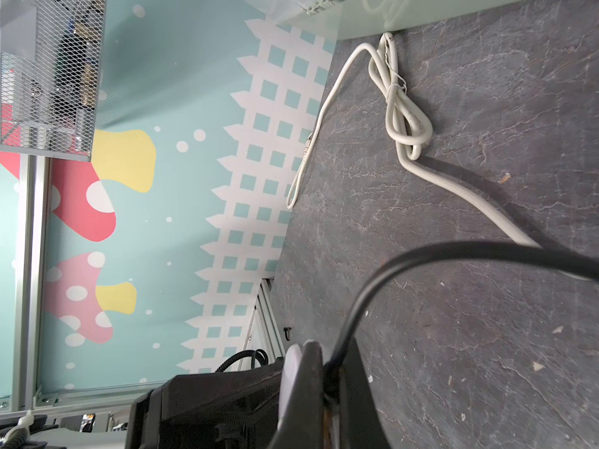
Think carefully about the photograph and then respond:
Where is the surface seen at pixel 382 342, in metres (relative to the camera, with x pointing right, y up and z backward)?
(0.085, -0.111, -0.281)

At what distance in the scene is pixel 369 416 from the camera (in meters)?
0.065

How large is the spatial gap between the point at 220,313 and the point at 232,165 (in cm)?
33.5

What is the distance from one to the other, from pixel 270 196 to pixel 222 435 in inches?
18.82

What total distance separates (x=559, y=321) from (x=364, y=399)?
15.5 cm

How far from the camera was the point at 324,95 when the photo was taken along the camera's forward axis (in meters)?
0.492

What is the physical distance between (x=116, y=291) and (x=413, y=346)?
1.938ft

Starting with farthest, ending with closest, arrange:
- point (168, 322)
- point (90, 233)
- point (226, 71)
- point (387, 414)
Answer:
1. point (168, 322)
2. point (90, 233)
3. point (226, 71)
4. point (387, 414)

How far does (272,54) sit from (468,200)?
1.542ft

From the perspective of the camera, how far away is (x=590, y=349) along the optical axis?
0.134 metres

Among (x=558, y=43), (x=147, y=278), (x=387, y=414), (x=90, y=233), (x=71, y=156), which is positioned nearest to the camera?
(x=558, y=43)

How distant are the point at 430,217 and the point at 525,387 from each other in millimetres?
128

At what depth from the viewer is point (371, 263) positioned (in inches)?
12.23

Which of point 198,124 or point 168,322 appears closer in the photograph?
point 198,124

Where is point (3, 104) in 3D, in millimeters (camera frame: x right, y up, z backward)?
(-320, 123, -328)

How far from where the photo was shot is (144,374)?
2.287ft

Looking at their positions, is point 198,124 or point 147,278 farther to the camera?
point 147,278

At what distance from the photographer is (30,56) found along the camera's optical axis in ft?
1.057

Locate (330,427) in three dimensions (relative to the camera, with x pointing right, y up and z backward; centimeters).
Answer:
(0.9, -5.3, -8.1)

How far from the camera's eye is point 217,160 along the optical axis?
56.5cm

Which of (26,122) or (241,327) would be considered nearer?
(26,122)

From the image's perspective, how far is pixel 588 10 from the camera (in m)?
0.144

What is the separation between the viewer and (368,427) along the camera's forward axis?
0.062 m
